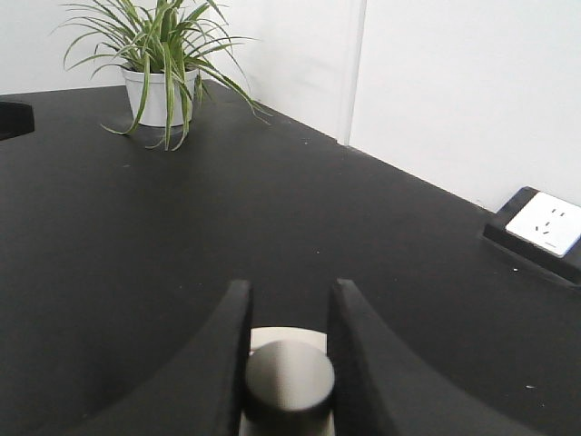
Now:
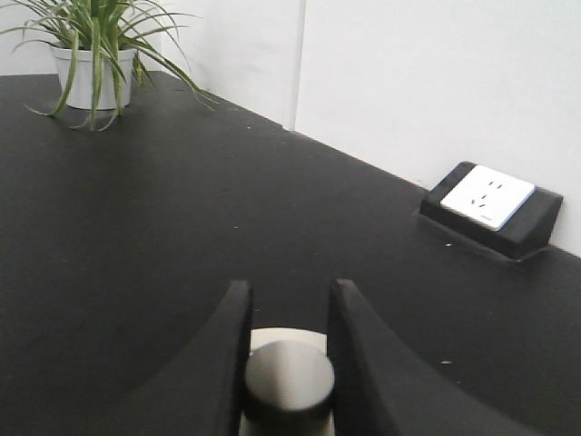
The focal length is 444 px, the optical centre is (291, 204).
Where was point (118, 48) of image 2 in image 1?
[184, 70]
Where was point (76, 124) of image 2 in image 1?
[152, 145]
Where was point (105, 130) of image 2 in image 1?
[177, 149]
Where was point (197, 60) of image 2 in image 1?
[248, 72]
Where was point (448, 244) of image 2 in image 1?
[514, 269]
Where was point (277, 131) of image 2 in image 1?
[332, 146]
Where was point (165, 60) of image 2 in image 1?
[223, 77]
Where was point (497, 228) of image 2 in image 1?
[561, 255]
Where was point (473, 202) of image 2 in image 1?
[537, 228]
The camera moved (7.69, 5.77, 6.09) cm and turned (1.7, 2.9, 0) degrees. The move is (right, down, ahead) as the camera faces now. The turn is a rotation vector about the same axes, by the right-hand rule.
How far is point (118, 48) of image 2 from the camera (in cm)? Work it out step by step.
Same point in image 1: (184, 70)
Lens distortion: small
Without the rotation = (184, 70) rotated by (-1.7, -2.9, 0) degrees = (161, 83)
Disparity in x = 161 - 118 = 43 px
Pixels from centre = 161 - 291 = -130 px
Depth = (focal length × move right - pixels from centre × move ahead) / disparity = (444 × 7.69 - (-130) × 6.09) / 43 = (3414.36 - (-791.7)) / 43 = 4206.06 / 43 = 97.8 cm
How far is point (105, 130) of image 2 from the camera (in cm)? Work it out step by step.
Same point in image 1: (177, 149)
Lens distortion: small
Without the rotation = (177, 149) rotated by (-1.7, -2.9, 0) degrees = (153, 162)
Disparity in x = 153 - 105 = 48 px
Pixels from centre = 153 - 291 = -138 px
Depth = (focal length × move right - pixels from centre × move ahead) / disparity = (444 × 7.69 - (-138) × 6.09) / 48 = (3414.36 - (-840.42)) / 48 = 4254.78 / 48 = 88.6 cm
